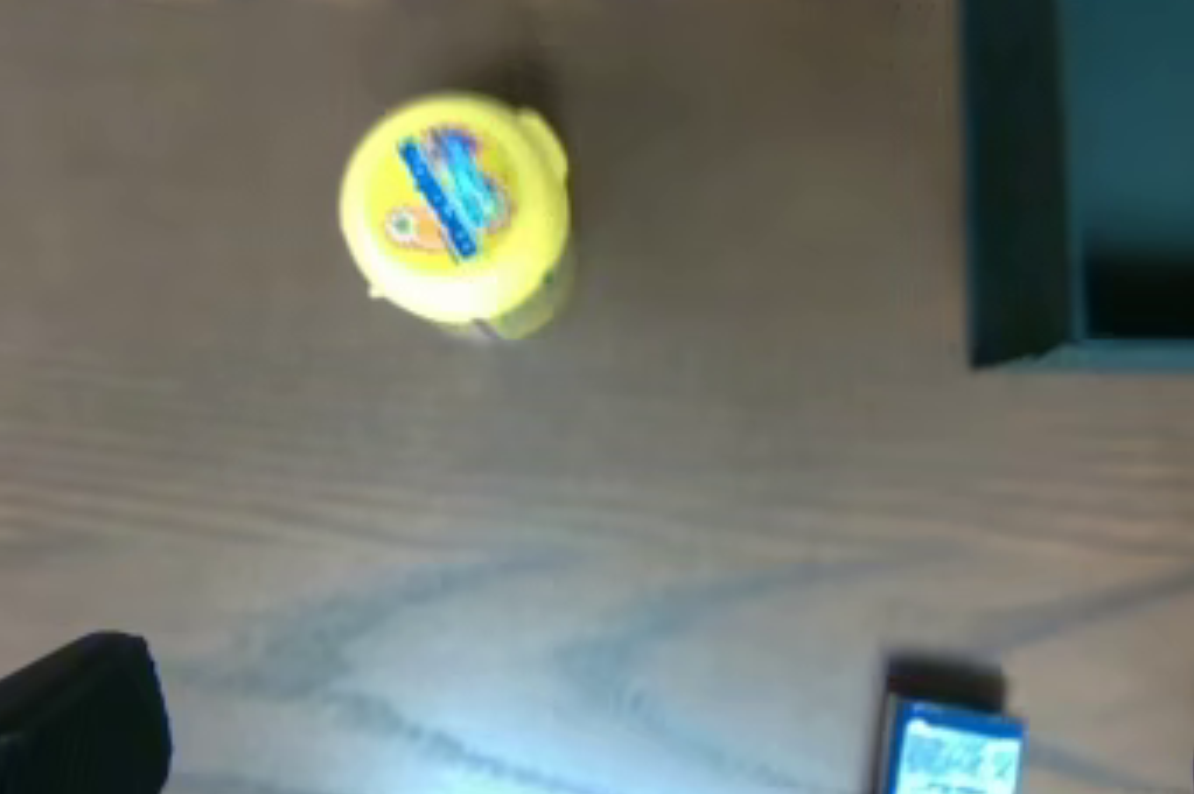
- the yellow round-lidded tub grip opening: 6 centimeters
